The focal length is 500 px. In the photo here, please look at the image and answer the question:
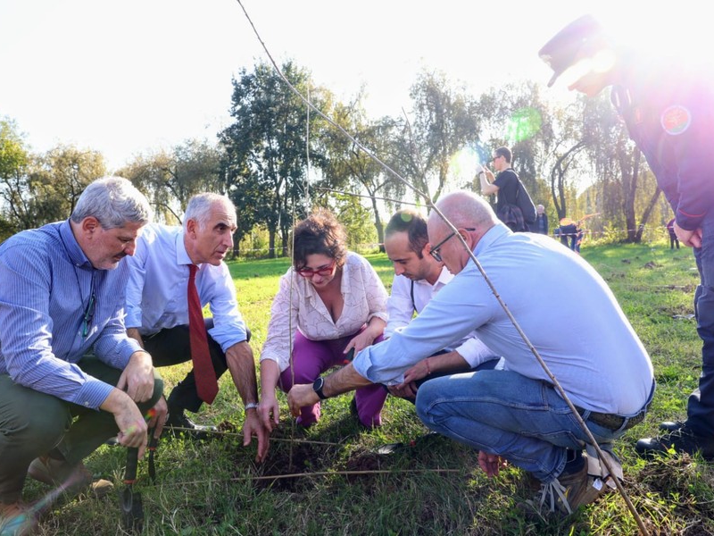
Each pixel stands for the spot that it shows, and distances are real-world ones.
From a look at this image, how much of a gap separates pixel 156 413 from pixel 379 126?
97.4 ft

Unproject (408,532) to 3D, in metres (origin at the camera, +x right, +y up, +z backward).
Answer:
(0.24, -1.22, -2.34)

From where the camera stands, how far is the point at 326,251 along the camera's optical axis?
3321 mm

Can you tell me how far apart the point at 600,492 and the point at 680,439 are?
2.57ft

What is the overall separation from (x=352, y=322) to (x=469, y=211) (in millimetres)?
1565

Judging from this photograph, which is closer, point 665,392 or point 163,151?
point 665,392

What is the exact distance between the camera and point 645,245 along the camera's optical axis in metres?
21.5

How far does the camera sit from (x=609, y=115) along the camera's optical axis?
25.8m

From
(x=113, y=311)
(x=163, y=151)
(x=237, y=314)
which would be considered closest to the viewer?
(x=113, y=311)

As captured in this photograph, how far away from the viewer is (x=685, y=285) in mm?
8765

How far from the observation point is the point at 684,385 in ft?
13.0

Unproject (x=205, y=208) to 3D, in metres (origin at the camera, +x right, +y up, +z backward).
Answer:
(-1.00, 0.39, -3.30)

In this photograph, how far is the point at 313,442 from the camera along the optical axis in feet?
10.2

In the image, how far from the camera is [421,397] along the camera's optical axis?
8.45 ft

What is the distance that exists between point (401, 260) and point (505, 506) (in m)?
1.52

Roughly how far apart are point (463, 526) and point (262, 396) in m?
1.33

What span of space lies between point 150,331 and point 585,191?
32171mm

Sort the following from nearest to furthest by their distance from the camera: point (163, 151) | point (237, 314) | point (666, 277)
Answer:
point (237, 314) → point (666, 277) → point (163, 151)

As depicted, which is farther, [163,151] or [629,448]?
[163,151]

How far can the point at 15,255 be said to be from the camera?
227 centimetres

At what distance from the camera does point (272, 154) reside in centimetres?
3211

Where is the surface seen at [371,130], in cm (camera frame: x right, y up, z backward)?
(92, 872, -3209)

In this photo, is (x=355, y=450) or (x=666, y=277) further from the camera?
(x=666, y=277)
